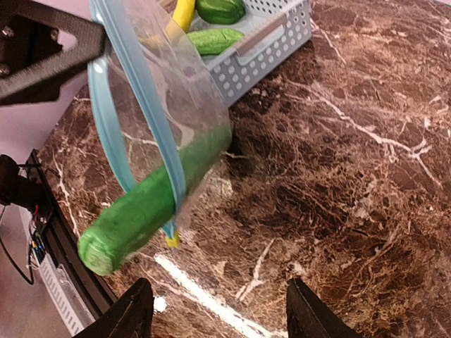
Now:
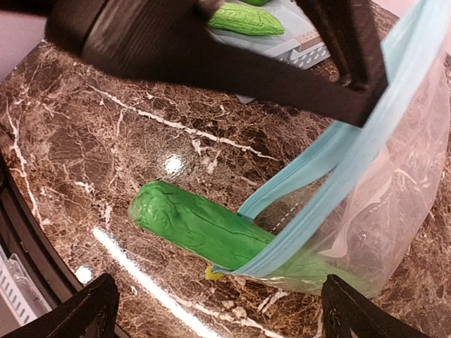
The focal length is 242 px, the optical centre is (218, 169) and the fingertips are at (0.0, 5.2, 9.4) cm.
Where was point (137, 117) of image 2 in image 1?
[142, 146]
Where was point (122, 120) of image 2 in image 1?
[131, 150]
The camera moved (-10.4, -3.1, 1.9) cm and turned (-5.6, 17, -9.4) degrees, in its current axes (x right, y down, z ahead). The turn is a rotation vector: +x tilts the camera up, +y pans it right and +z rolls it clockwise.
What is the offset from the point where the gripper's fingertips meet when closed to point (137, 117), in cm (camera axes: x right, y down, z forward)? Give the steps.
Same point in image 1: (142, 146)
Lens distortion: small
With the camera's turn undone = (142, 146) rotated by (5.6, -17, 9.4) degrees = (58, 95)
Disparity in x = 58 − 137 = -79 px
Pixels from centre = 58 − 218 = -160 px
Depth = (focal length × move right − pixels from centre × move ahead) ÷ disparity = (242 × (-10.4) − (-160) × 1.9) ÷ (-79) = (-2516.8 − (-304)) ÷ (-79) = -2212.8 ÷ (-79) = 28.0 cm
Right of the camera ≈ -10.0 cm
Down from the camera ≈ -6.3 cm
From the fingertips = (right, down, depth) − fingertips = (-10.0, -6.3, 28.0) − (0.0, 5.2, 9.4) = (-10.0, -11.5, 18.6) cm
Is that point where the fingertips would close? no
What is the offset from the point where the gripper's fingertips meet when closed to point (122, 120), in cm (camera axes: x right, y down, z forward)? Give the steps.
Same point in image 1: (131, 150)
Lens distortion: small
With the camera's turn undone = (131, 150) rotated by (5.6, -17, 9.4) degrees = (43, 97)
Disparity in x = 43 − 122 = -79 px
Pixels from centre = 43 − 218 = -175 px
Depth = (focal length × move right − pixels from centre × move ahead) ÷ disparity = (242 × (-10.4) − (-175) × 1.9) ÷ (-79) = (-2516.8 − (-332.5)) ÷ (-79) = -2184.3 ÷ (-79) = 27.6 cm
Right of the camera ≈ -11.8 cm
Down from the camera ≈ -6.0 cm
From the fingertips = (right, down, depth) − fingertips = (-11.8, -6.0, 27.6) − (0.0, 5.2, 9.4) = (-11.8, -11.2, 18.2) cm
Is that point where the fingertips would close? no
